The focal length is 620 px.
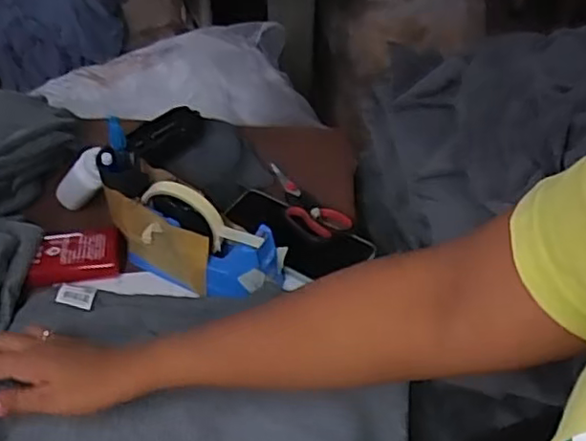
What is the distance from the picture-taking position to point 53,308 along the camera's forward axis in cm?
57.4

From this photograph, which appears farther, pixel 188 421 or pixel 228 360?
pixel 188 421

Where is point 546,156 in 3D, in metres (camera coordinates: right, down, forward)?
(0.262, -0.065, 0.670)

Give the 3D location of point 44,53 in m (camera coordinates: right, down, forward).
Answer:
(-0.723, -0.486, 1.777)

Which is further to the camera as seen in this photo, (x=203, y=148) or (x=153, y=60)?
(x=153, y=60)

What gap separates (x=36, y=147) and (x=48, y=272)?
164 mm

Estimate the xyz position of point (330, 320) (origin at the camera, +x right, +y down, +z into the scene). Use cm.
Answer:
(2.4, 6.4, 39.2)

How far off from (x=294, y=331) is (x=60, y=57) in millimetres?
1639

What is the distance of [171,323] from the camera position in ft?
1.843

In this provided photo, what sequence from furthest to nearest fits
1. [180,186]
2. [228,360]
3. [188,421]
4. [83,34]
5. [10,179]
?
[83,34], [10,179], [180,186], [188,421], [228,360]

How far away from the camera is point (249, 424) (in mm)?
478

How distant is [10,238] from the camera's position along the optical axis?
1.888ft

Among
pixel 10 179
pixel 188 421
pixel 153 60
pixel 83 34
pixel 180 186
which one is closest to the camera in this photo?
pixel 188 421

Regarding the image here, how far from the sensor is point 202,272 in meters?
0.592

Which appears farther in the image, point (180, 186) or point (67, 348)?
point (180, 186)

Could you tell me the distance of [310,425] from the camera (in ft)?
1.583

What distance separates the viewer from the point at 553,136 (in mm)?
673

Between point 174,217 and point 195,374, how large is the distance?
196 mm

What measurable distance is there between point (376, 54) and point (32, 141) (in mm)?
900

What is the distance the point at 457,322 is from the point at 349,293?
69 millimetres

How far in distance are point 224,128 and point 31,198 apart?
23.9cm

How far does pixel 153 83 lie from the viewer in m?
0.912

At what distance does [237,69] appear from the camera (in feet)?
3.228
